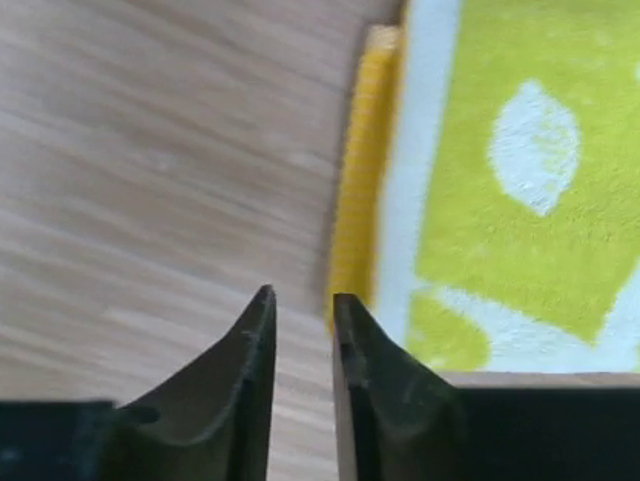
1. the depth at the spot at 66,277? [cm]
18.3 centimeters
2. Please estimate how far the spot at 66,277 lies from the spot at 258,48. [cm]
8.9 centimeters
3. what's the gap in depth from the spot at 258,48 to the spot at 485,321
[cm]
4.3 centimeters
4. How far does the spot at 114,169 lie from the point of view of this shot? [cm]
17.4 centimeters
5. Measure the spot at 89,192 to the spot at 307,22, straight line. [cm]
8.0 centimeters
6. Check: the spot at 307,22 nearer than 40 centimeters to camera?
Yes
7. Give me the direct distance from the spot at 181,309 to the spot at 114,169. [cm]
4.9 centimeters
